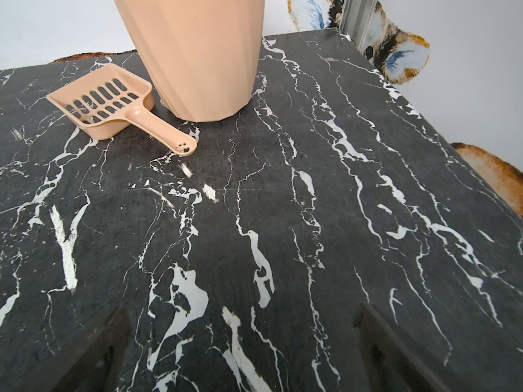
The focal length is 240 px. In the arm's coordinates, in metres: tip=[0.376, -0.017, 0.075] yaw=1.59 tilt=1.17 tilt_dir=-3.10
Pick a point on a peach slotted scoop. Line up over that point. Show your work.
Peach slotted scoop: pixel (103, 107)
Where the gripper would land: (249, 345)
Offset right in the image ≈ -0.167 m
Offset up in the image ≈ 0.216 m
Image right, in the arm's axes = (cos(yaw), sin(yaw)) = (cos(1.59), sin(1.59)) = (-0.019, 1.000)
Image up, in the arm's axes = (-sin(yaw), cos(yaw)) = (-1.000, -0.019)
Move = offset right × image right + offset up × image up = -0.167 × (-0.019, 1.000) + 0.216 × (-1.000, -0.019) = (-0.213, -0.171) m
New position = tip + move = (0.376, -0.017) + (-0.213, -0.171) = (0.163, -0.188) m
Distance to move = √((-0.213)² + (-0.171)²) = 0.273 m
Lined up before the move (within 0.02 m)? 0.273 ≥ 0.02, so no
